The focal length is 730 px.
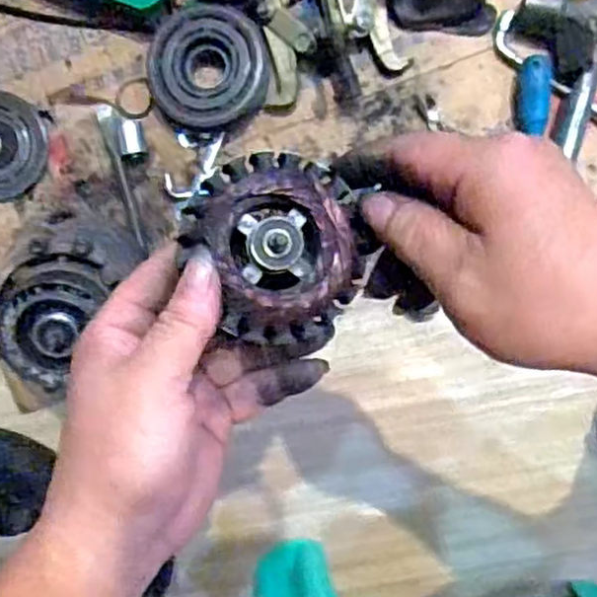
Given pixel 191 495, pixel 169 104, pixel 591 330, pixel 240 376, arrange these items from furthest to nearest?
pixel 169 104 → pixel 240 376 → pixel 191 495 → pixel 591 330

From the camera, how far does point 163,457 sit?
0.870 feet

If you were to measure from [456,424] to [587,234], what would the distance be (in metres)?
0.501

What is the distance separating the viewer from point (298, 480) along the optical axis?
72.6 centimetres

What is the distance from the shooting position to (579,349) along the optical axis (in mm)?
249

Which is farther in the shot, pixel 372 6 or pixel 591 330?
pixel 372 6

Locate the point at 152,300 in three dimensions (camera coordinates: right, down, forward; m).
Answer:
(-0.061, 0.001, 0.304)

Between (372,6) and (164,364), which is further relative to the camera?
(372,6)

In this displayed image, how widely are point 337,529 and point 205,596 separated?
15.3 cm

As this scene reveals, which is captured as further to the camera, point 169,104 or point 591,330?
point 169,104

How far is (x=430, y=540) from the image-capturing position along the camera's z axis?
28.43 inches

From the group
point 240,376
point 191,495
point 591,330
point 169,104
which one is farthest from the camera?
point 169,104

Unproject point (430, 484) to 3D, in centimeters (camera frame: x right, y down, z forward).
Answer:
(13.2, 18.5, 72.5)

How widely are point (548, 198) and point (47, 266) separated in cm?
42.7

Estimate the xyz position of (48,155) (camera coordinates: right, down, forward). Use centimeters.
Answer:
(-25.5, -14.6, 74.1)

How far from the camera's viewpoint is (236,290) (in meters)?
0.302

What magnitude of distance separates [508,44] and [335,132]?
17.7cm

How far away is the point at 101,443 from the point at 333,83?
53.3cm

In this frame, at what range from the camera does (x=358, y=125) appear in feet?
2.367

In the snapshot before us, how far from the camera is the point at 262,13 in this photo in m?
0.699

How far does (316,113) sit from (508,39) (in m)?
0.190

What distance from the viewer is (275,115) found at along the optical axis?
0.721 metres

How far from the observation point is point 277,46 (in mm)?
704
